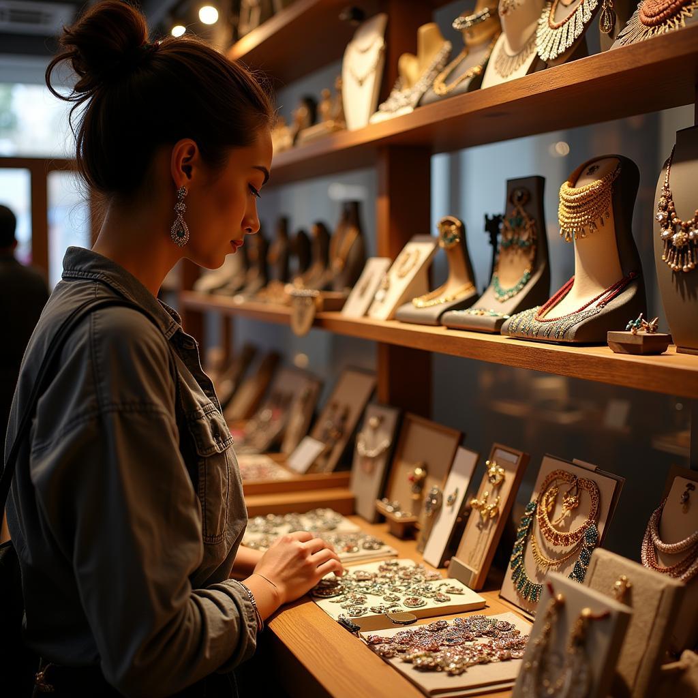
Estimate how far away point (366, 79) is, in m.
2.23
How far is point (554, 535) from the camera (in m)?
1.46
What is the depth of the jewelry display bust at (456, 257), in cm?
186.8
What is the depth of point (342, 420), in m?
2.51
